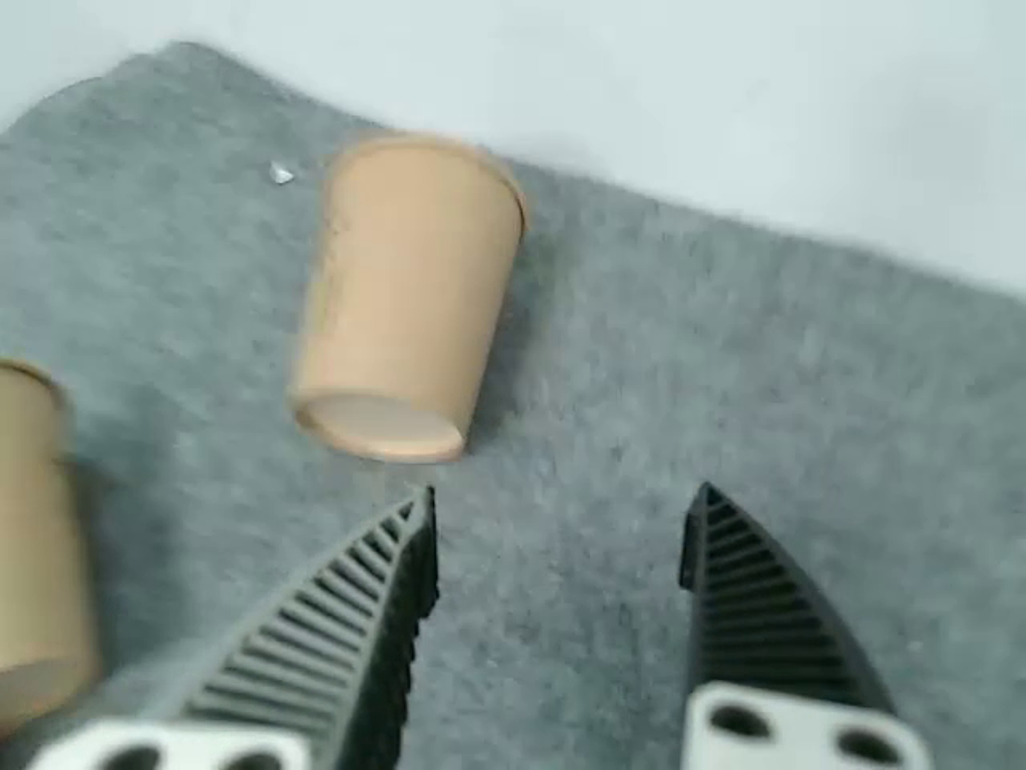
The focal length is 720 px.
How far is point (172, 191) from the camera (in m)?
0.300
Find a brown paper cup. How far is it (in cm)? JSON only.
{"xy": [48, 634], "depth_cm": 18.2}
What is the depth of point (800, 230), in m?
0.295
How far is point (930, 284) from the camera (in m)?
0.271
